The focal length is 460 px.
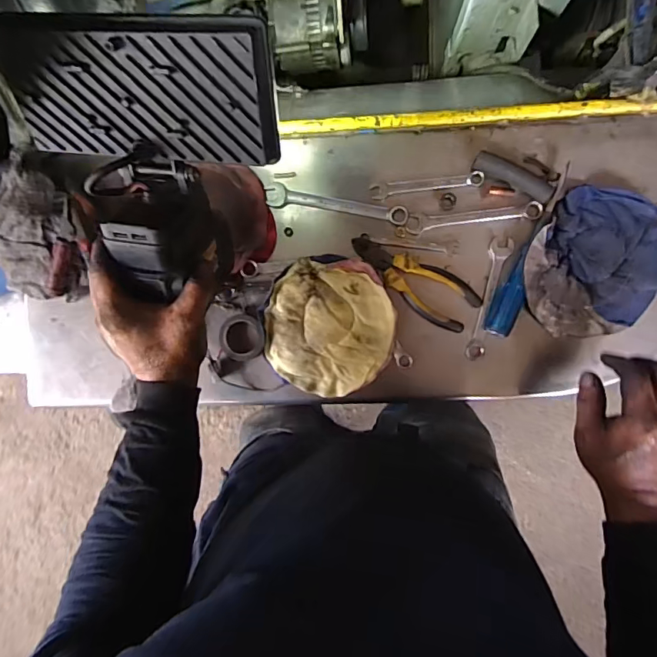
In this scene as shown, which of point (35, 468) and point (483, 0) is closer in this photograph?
point (483, 0)

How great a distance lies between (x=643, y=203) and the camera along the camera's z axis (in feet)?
1.65

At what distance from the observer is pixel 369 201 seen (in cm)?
53.8

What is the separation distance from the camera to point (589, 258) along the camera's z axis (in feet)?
1.66

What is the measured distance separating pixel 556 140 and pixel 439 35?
23.90 inches

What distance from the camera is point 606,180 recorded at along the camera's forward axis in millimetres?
525

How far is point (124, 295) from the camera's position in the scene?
398 mm

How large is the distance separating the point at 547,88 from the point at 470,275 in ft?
0.91

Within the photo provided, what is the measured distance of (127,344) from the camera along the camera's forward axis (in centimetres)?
40.7

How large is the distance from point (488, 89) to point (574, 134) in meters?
0.26

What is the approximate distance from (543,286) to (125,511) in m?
0.47

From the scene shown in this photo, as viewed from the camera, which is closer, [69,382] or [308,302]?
[308,302]

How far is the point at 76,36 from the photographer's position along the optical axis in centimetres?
33.8

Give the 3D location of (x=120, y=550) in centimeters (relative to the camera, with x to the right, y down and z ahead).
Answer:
(-17.4, 18.6, 38.8)

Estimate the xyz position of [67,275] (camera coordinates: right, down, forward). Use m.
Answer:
(-0.317, -0.064, 0.561)

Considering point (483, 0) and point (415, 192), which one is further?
point (483, 0)

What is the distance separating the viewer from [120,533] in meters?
0.39

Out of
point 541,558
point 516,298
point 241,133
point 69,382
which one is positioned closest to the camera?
point 241,133

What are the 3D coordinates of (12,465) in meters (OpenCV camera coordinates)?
(-1.046, 0.452, 1.534)

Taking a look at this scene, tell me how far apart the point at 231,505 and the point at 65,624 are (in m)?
0.17

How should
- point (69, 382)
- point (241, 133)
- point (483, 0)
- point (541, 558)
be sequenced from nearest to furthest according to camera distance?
1. point (241, 133)
2. point (69, 382)
3. point (483, 0)
4. point (541, 558)

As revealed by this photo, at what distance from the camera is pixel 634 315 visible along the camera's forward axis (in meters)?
0.52

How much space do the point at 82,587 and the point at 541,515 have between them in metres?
1.30
